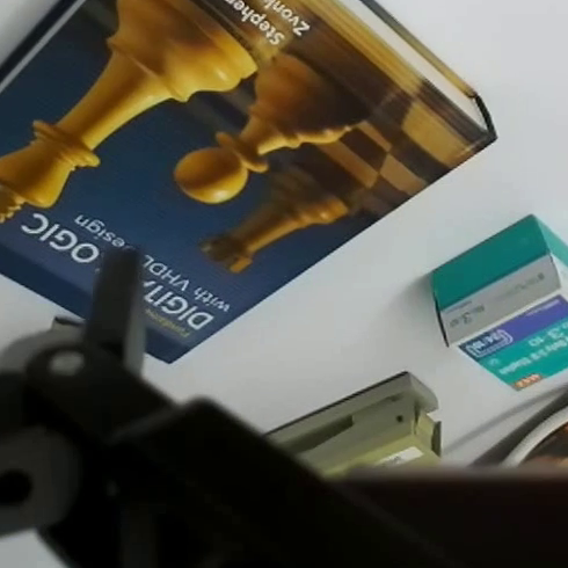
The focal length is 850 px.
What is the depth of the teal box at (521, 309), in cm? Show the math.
True size ≈ 8.5 cm
Endpoints: (483, 242), (558, 372)
Size in pixels = sqrt((558 - 483)^2 + (372 - 242)^2) = 150 px
Distance from the camera = focal length * true size / size in pixels = 850 * 8.5 / 150 = 48.2 cm
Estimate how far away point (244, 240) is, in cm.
44.6
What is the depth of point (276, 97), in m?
0.389
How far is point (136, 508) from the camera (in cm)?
9.5
